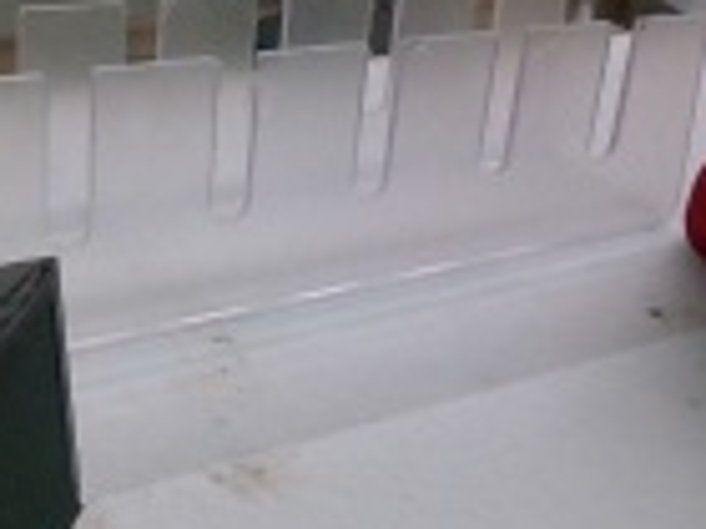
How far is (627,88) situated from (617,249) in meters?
0.05

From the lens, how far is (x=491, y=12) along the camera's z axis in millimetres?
355

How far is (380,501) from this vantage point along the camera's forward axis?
21.9 cm

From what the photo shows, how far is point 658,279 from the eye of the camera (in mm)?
314

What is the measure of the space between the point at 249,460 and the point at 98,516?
0.109 ft

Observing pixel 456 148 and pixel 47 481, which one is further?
pixel 456 148

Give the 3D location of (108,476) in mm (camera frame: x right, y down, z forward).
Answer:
(-49, 43, 222)

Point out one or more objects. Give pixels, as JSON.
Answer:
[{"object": "clear slotted rack", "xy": [68, 148]}]

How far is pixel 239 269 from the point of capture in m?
0.28

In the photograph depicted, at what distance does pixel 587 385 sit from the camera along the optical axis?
0.854 feet

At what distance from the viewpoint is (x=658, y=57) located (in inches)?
12.32

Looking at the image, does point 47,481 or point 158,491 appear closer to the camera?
point 47,481

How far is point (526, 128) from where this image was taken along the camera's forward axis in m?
0.30

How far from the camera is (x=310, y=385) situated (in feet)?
0.84

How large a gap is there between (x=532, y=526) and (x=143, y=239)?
0.366 ft

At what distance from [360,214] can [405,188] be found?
0.047 ft

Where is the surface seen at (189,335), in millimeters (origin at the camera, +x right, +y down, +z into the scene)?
(-40, 18, 274)
